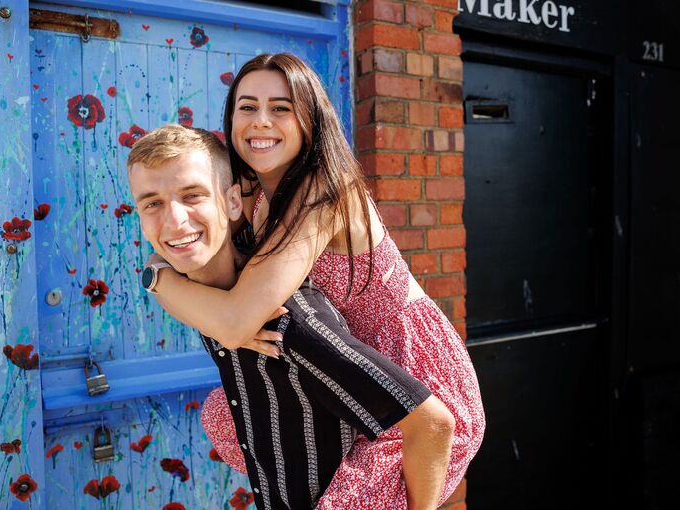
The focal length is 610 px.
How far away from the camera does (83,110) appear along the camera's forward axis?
2.25 m

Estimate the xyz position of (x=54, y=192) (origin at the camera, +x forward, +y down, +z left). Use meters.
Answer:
(2.22, -0.23, 1.04)

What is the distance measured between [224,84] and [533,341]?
6.94 ft

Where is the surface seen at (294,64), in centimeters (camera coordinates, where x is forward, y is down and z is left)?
(151, -47, 11)

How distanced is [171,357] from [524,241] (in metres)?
1.97

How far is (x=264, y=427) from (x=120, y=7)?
5.56 ft

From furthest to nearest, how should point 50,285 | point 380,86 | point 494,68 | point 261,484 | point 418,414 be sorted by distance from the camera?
point 494,68 → point 380,86 → point 50,285 → point 261,484 → point 418,414

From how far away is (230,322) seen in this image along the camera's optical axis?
1.31m

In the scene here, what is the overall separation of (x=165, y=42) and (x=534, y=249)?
2164 millimetres

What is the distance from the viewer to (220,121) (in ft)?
8.36

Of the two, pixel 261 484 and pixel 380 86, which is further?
pixel 380 86

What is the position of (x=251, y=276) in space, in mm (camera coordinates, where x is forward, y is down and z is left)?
(1342, 48, 195)

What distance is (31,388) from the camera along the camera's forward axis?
2126mm

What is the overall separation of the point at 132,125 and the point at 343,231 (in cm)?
127

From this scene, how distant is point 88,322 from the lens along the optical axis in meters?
2.29

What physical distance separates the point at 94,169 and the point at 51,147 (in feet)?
0.54

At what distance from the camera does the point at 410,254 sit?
8.92 ft

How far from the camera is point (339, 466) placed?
57.7 inches

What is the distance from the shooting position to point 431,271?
2.79 meters

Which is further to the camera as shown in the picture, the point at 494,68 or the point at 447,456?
the point at 494,68

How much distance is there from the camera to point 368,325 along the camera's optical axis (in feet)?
5.23

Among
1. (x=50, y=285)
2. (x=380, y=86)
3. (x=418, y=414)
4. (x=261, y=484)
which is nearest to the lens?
(x=418, y=414)

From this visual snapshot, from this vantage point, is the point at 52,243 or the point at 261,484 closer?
the point at 261,484
